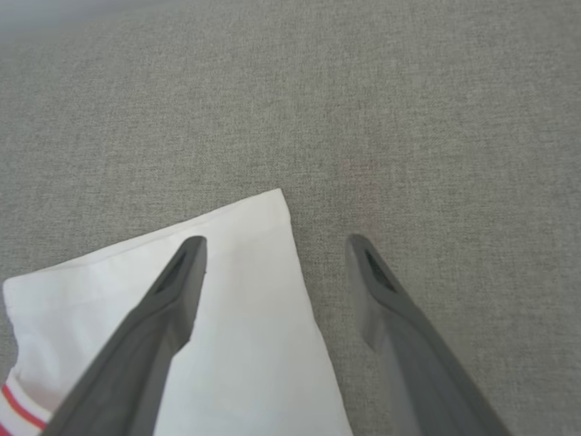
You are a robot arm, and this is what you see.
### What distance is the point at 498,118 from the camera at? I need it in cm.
15.2 cm

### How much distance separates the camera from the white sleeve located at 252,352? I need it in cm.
14.1 cm

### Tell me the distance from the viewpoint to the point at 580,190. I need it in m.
0.139 m

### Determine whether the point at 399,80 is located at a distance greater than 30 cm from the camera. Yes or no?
No

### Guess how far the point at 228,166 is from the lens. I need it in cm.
16.6 cm

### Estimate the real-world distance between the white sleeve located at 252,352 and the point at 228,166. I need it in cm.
8.3 cm

